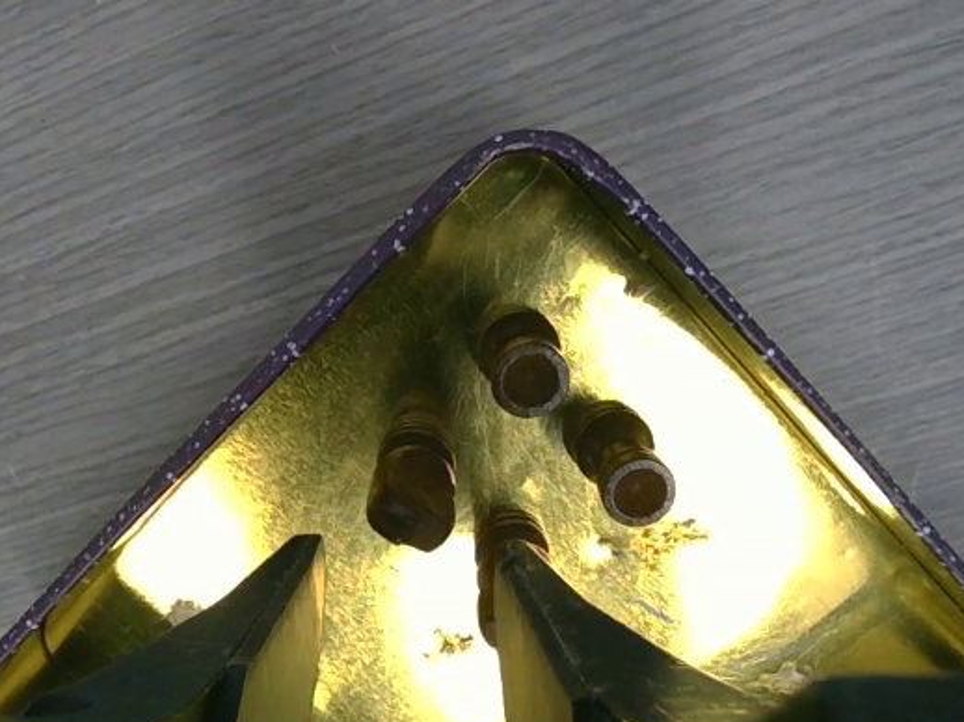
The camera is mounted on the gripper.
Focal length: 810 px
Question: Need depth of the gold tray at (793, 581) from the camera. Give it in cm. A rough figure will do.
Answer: 19

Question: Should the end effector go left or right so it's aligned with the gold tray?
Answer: right

